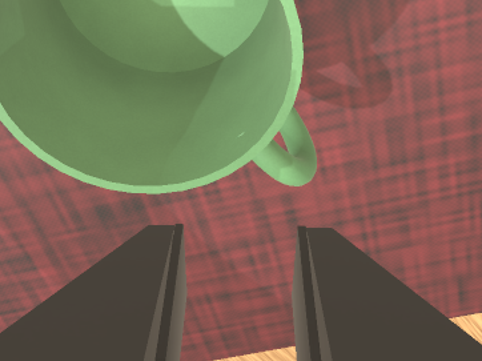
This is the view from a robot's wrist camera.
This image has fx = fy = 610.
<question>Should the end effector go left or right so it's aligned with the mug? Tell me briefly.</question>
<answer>The mug is positioned to the gripper's left.</answer>
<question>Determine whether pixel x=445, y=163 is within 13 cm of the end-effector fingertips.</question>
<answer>Nope.</answer>
